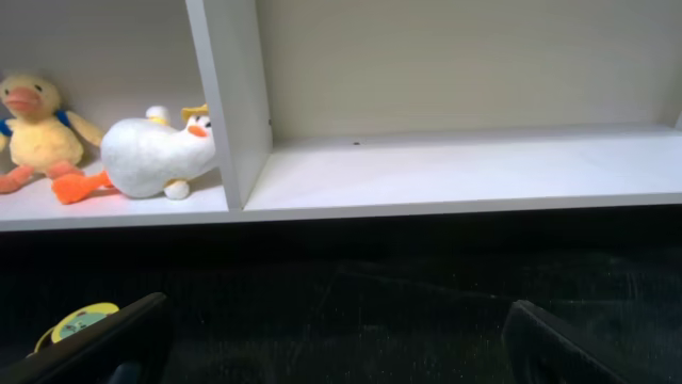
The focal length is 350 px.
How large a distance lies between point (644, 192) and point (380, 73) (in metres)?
0.291

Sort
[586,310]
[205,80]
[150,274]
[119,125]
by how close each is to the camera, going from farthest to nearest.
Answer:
[150,274]
[119,125]
[586,310]
[205,80]

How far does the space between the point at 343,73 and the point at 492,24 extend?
182mm

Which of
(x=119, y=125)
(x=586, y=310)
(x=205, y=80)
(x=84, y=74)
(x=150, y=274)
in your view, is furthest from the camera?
(x=84, y=74)

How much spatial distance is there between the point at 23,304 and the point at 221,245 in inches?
7.73

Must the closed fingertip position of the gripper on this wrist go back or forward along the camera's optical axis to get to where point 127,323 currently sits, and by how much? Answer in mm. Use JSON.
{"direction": "back", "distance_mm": 22}

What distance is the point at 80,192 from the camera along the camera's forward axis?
34.1 centimetres

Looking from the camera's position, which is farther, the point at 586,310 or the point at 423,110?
the point at 423,110

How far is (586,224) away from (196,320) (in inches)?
17.49

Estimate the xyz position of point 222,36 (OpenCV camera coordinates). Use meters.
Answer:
(-0.095, -0.128, 0.281)

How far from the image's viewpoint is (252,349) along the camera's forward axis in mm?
290

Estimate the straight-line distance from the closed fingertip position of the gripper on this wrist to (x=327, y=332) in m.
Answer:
0.220

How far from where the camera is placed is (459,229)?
1.372 feet

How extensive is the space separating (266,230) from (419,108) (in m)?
0.250

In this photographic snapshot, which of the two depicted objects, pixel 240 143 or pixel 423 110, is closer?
pixel 240 143

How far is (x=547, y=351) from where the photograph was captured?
3.06 inches

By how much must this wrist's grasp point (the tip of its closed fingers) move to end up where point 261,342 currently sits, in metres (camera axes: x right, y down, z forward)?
(-0.066, 0.094, 0.195)

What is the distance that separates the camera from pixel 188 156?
12.56 inches

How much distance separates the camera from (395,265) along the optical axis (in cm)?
37.2

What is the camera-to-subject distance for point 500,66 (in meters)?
0.425

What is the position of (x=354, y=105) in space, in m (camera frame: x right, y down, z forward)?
(0.019, -0.116, 0.447)

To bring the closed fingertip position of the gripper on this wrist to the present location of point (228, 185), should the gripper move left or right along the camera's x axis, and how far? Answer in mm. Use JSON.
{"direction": "left", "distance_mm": 96}

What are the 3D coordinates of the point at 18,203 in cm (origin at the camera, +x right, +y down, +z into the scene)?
(-32.1, 0.8, 34.7)

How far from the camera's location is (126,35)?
390mm

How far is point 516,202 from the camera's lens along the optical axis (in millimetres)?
308

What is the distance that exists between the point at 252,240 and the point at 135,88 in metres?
0.230

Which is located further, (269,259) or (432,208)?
(269,259)
